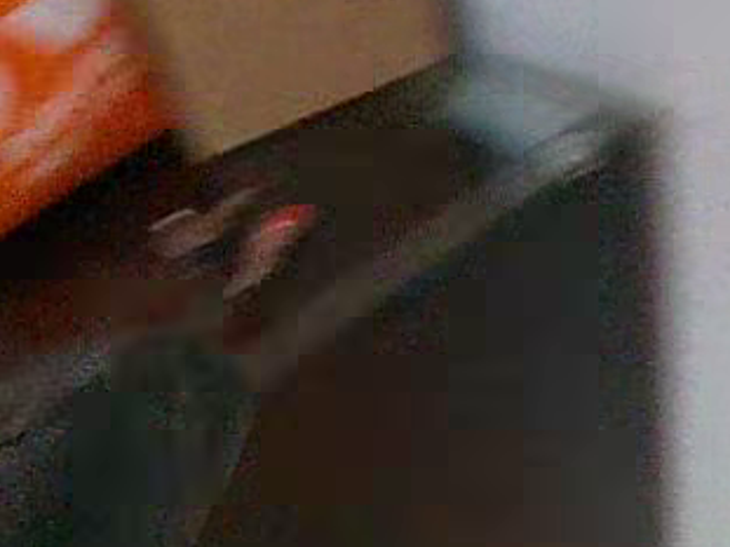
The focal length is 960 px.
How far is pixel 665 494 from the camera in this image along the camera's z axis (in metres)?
0.793

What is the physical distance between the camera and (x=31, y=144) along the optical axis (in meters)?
0.573

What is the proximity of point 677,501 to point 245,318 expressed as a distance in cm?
47.2

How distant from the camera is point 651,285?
0.647 m

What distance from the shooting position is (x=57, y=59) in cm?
56.4

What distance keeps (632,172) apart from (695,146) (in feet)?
0.136

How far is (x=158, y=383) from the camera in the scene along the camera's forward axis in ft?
0.283

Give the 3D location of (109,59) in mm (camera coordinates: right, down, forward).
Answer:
(-148, -125, 583)

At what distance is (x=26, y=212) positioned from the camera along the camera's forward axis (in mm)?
596

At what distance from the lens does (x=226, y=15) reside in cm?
58.4

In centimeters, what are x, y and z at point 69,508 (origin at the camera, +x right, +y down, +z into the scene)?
(-2.1, 1.7, 7.1)

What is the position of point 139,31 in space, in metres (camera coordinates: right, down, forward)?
(-0.129, -0.140, 0.576)

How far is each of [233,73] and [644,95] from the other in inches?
9.85

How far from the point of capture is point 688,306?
641mm

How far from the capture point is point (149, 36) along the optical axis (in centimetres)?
57.5
